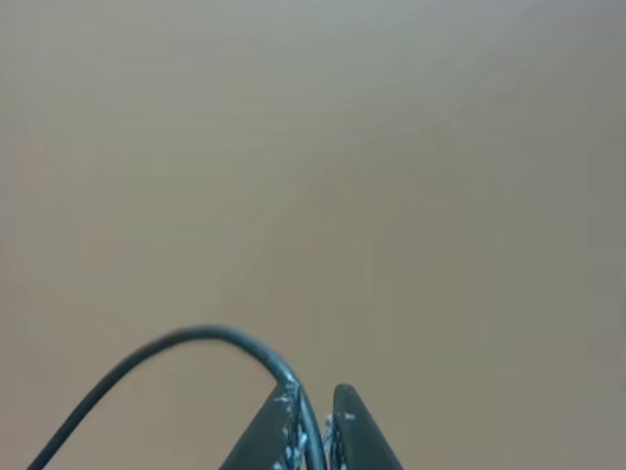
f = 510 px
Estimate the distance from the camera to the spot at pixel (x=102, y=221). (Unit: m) 0.391 meters
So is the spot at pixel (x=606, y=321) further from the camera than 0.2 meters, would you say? yes
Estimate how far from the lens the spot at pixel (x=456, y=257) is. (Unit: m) 0.348 meters
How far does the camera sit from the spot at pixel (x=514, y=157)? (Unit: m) 0.329 meters
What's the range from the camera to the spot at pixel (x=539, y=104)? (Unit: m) 0.322 meters
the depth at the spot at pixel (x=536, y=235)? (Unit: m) 0.337 meters
